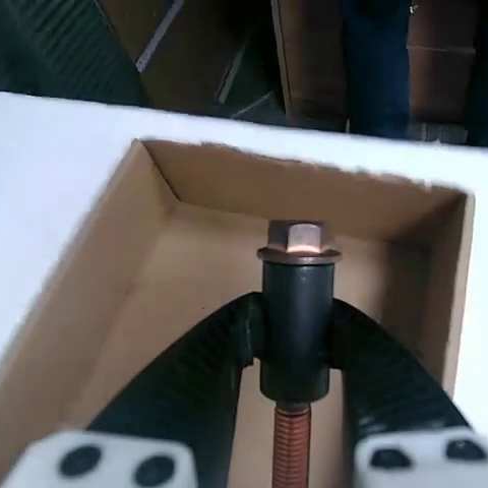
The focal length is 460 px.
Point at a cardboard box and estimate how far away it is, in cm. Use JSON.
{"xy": [163, 249], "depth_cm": 24.3}
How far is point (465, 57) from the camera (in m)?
0.968
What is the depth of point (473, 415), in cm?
19.2
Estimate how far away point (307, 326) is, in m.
0.126
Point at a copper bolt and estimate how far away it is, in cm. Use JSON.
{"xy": [292, 446], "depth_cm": 13.5}
